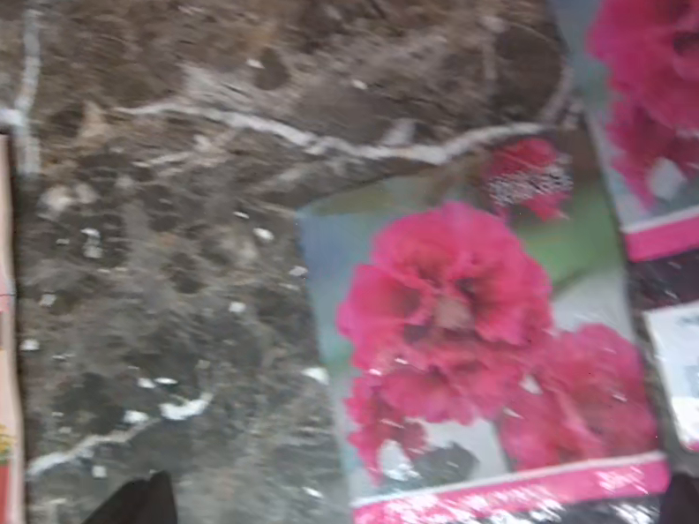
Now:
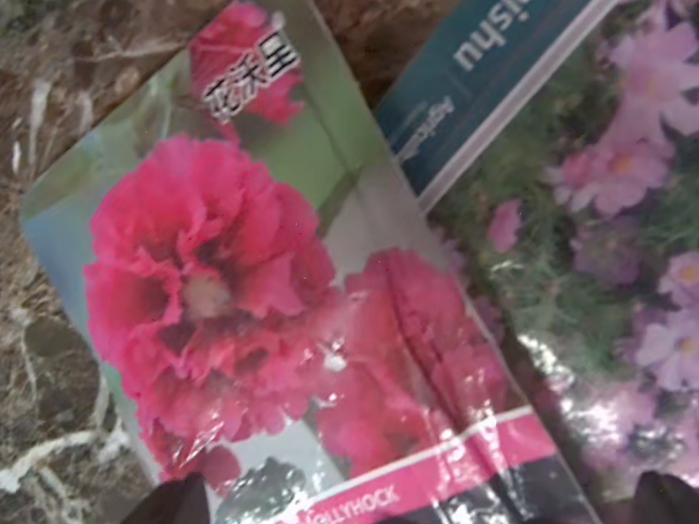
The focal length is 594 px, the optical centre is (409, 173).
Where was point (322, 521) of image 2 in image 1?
out of view
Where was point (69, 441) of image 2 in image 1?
[514, 130]
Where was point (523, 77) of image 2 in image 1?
out of view
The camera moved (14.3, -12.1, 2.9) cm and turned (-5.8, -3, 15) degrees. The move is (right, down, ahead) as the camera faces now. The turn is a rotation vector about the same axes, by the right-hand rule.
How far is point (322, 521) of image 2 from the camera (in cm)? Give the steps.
Match in image 1: out of view, so can't triangulate
Depth ~ 14.3 cm
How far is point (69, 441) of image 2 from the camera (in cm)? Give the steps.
Match in image 1: (514, 130)
Lens distortion: small, but non-square pixels can throw off triangulation
Depth ~ 17.6 cm
